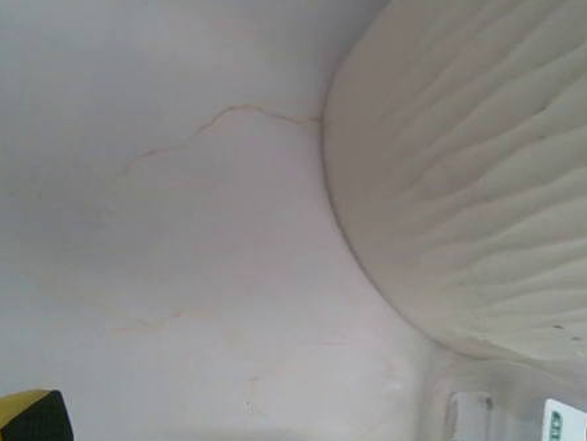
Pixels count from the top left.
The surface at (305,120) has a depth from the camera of 275 millimeters.
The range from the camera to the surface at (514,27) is 156 millimeters.
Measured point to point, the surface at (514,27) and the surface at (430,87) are 43 millimeters apart.
